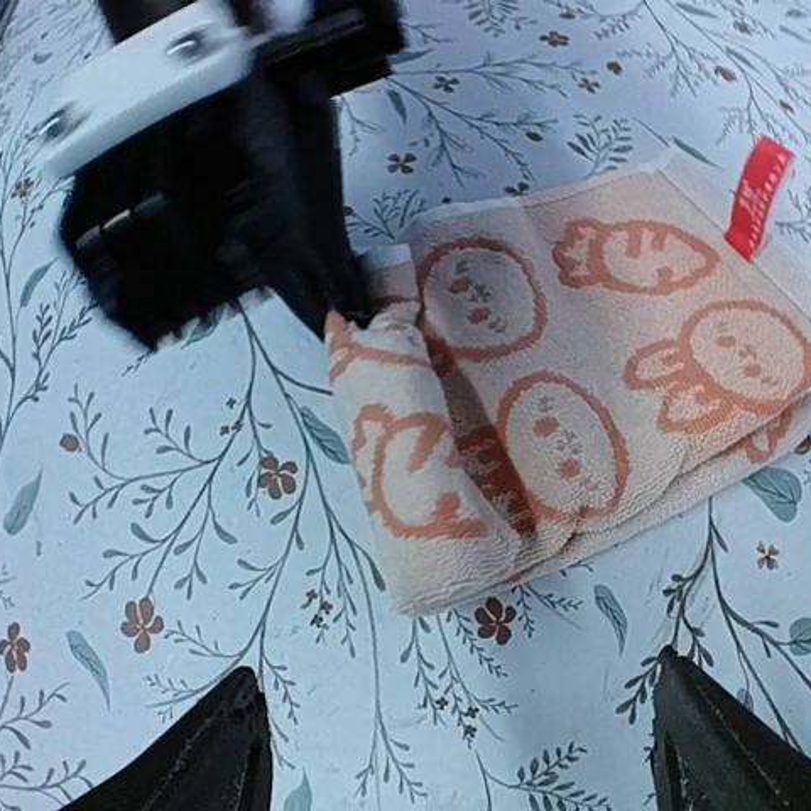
If the centre marker had to be moved to sit on the peach-orange towel at (x=573, y=367), should the marker go left or right?
right
In a right-to-left scan of the image, is the peach-orange towel at (x=573, y=367) met after or before the midpoint?
before
